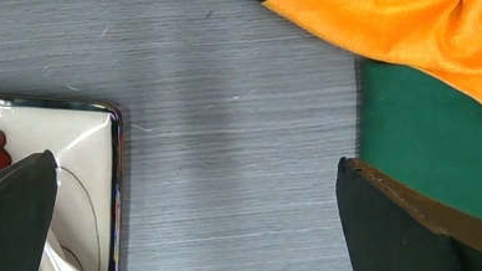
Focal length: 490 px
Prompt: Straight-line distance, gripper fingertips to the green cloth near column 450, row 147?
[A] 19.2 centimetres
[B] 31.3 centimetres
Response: [A] 19.2 centimetres

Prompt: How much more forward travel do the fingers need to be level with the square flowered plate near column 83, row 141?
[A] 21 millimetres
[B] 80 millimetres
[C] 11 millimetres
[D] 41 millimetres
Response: [B] 80 millimetres

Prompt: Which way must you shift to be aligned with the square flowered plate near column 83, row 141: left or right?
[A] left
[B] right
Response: [A] left

